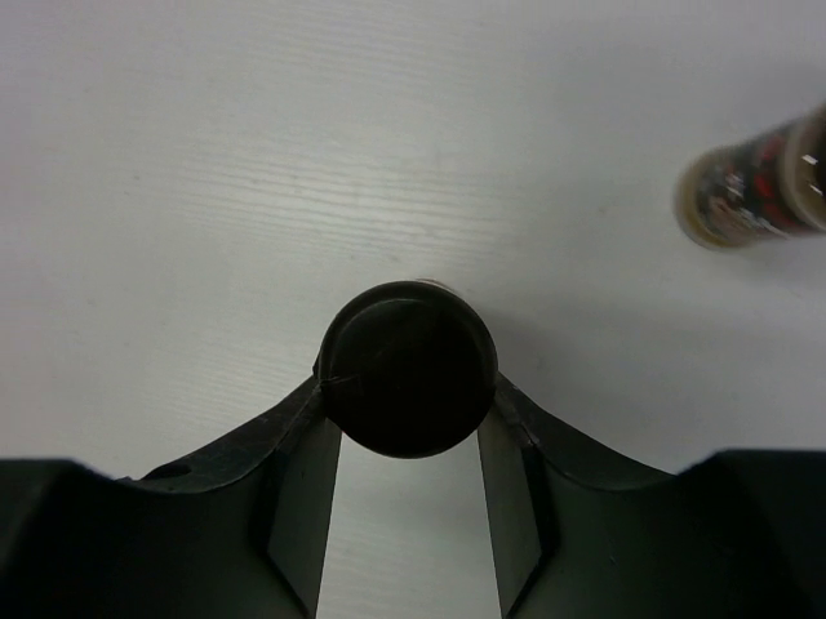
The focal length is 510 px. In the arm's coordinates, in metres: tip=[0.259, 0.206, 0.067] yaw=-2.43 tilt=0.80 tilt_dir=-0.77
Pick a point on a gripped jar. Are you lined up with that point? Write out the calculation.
Gripped jar: pixel (407, 363)
Spot straight below the gripper: (408, 378)
Offset right in the picture ≈ 0.003 m
Offset up in the picture ≈ 0.011 m
Picture right, in the arm's axes = (cos(yaw), sin(yaw)) = (cos(-2.43), sin(-2.43)) = (-0.757, -0.653)
Picture up, in the arm's axes = (-sin(yaw), cos(yaw)) = (0.653, -0.757)
Move = offset right × picture right + offset up × picture up = 0.003 × (-0.757, -0.653) + 0.011 × (0.653, -0.757) = (0.005, -0.010) m
New position = tip + move = (0.259, 0.206) + (0.005, -0.010) = (0.264, 0.196) m
Distance to move = √(0.005² + (-0.010)²) = 0.011 m
Lined up (within 0.02 m)? 0.011 < 0.02, so yes
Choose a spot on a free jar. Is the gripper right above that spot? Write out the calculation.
Free jar: pixel (755, 194)
Spot straight below the gripper: (408, 378)
Offset right in the picture ≈ 0.104 m
Offset up in the picture ≈ 0.054 m
Picture right, in the arm's axes = (cos(yaw), sin(yaw)) = (cos(-2.43), sin(-2.43)) = (-0.757, -0.653)
Picture up, in the arm's axes = (-sin(yaw), cos(yaw)) = (0.653, -0.757)
Move = offset right × picture right + offset up × picture up = 0.104 × (-0.757, -0.653) + 0.054 × (0.653, -0.757) = (-0.043, -0.109) m
New position = tip + move = (0.259, 0.206) + (-0.043, -0.109) = (0.216, 0.097) m
Distance to move = √((-0.043)² + (-0.109)²) = 0.117 m
Lined up (within 0.02 m)? 0.117 ≥ 0.02, so no
